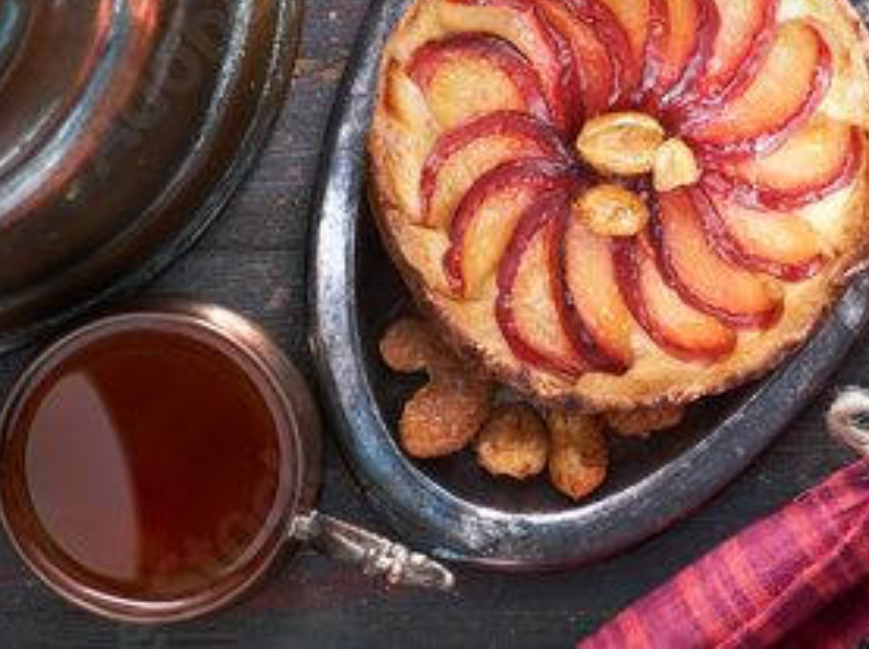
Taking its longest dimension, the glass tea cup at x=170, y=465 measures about 4.6 in.
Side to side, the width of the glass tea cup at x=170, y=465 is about 3.1 in.
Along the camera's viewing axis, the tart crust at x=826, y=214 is 20.8 in out.
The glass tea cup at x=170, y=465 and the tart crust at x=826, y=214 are 6.7 in apart.
